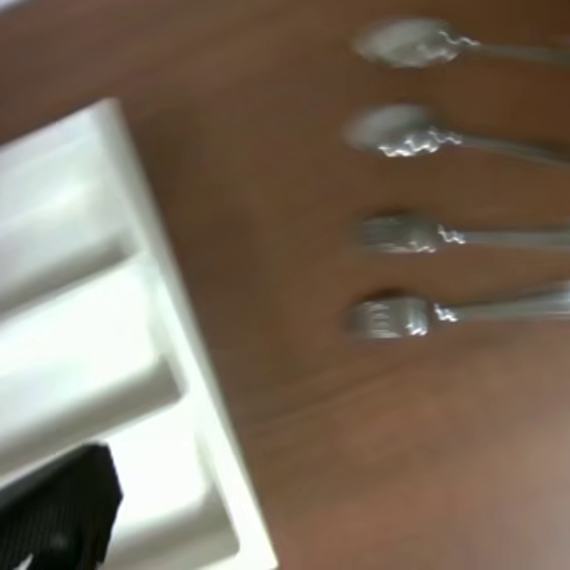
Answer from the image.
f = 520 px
**Am I to the right of the spoon at (397, 130), meaning I should slide left? Return a boolean.**
false

**Give me the range from the camera to the spoon at (397, 130). Tell me briefly.**
It's 39.8 cm away.

**To aim at the spoon at (397, 130), must I shift up or down in what my camera sees? Tell me briefly.**
Should be up.

